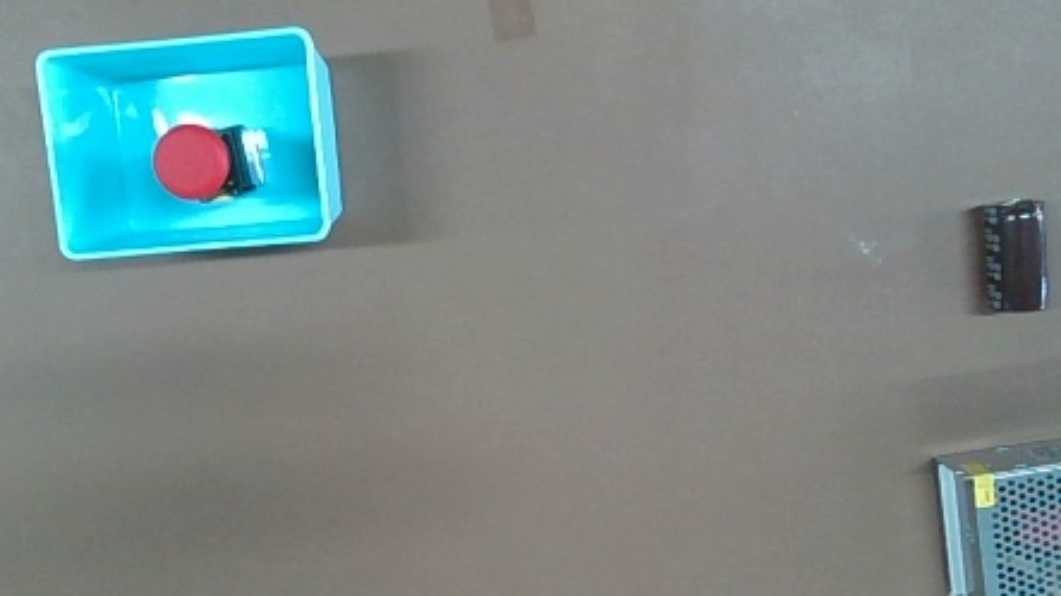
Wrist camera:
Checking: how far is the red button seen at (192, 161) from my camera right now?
18.4 inches

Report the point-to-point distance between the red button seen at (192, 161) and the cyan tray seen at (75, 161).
3.0 inches

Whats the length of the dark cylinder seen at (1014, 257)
2.4 inches

